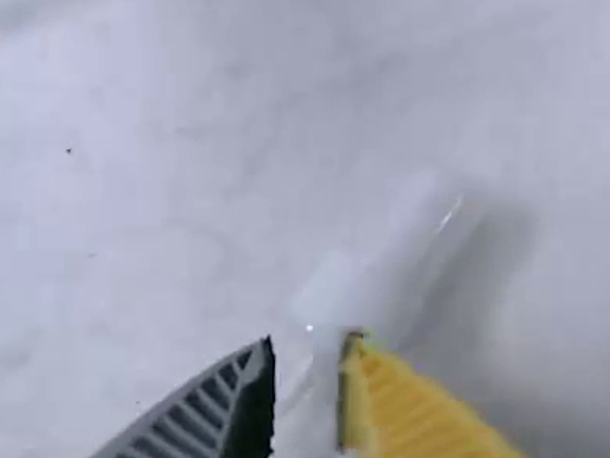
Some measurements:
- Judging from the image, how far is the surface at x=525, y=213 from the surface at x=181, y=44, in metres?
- 0.086 m
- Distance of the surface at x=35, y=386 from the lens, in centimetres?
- 19.1 cm
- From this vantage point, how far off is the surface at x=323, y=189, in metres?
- 0.152 m
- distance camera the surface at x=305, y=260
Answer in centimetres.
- 15.6 cm
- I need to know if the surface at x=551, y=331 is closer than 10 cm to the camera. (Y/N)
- N
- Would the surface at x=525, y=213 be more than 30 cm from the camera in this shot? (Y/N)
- N
